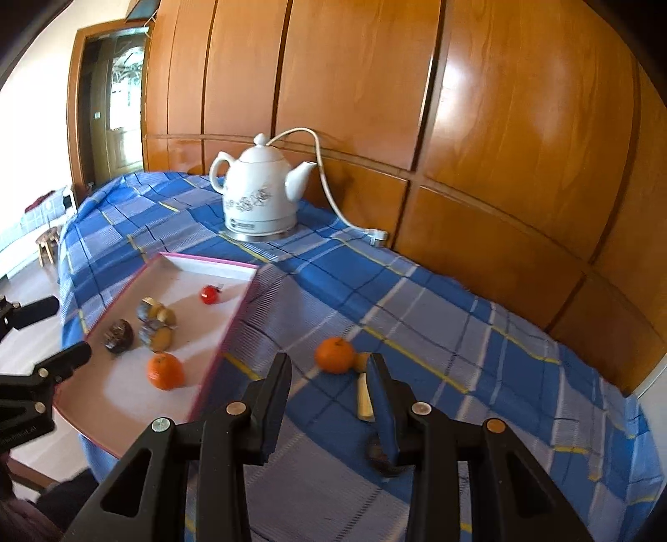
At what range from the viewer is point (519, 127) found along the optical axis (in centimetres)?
26.0

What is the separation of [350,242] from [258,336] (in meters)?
0.29

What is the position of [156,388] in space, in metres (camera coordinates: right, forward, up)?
(-0.183, 0.214, -0.104)

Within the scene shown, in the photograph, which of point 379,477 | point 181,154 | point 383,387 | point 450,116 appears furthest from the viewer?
point 181,154

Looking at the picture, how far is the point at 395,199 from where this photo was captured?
47.1 cm

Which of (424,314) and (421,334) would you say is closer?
(421,334)

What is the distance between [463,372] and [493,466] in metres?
0.29

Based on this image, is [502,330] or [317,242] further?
[317,242]

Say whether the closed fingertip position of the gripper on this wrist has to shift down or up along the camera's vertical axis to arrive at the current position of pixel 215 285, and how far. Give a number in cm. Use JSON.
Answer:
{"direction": "up", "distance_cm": 4.4}

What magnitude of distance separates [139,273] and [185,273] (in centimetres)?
7.9

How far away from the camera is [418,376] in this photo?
0.938ft

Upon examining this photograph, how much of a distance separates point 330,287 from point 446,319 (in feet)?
0.62

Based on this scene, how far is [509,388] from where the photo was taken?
0.27m

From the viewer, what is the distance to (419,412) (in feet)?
0.23

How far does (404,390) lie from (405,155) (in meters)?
0.45

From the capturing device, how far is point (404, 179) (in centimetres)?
44.3

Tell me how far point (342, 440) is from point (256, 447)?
18.7 cm

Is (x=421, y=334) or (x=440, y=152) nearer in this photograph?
(x=421, y=334)

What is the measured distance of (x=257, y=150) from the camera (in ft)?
1.32

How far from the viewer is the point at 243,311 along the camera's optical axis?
309mm

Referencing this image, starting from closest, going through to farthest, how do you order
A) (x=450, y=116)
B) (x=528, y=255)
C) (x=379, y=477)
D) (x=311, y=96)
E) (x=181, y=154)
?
1. (x=379, y=477)
2. (x=450, y=116)
3. (x=528, y=255)
4. (x=311, y=96)
5. (x=181, y=154)

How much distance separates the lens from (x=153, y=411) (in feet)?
0.63

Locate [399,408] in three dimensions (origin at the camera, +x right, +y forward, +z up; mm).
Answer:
(23, 75, -38)

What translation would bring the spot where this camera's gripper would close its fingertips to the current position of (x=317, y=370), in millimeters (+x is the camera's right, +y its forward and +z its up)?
(-14, 147, -52)

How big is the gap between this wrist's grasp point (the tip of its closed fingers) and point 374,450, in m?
0.13

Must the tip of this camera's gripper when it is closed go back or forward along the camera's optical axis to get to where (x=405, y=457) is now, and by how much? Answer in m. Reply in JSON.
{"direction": "back", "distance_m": 0.069}

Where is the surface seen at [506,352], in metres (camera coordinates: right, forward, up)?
(0.279, 0.324, -0.096)
